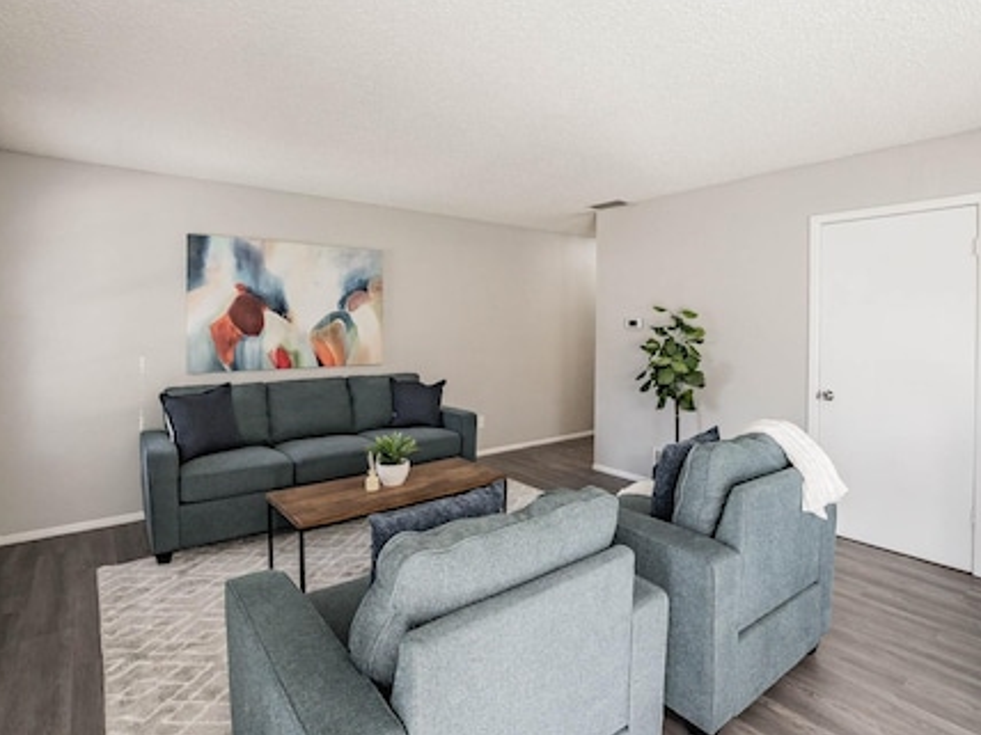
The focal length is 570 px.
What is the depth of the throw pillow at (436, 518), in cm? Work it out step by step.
Opposite edges: (369, 548), (504, 480)
Real size ~ 41.9 cm
Size in the image = sqrt((504 - 369)**2 + (548 - 480)**2) = 151 px
Depth = focal length * real size / size in the image = 570 * 41.9 / 151 = 158.2 cm
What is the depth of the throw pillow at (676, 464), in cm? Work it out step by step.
Opposite edges: (715, 425), (658, 519)
Real size ~ 42.4 cm
Size in the image = sqrt((715 - 658)**2 + (519 - 425)**2) = 110 px
Depth = focal length * real size / size in the image = 570 * 42.4 / 110 = 219.7 cm
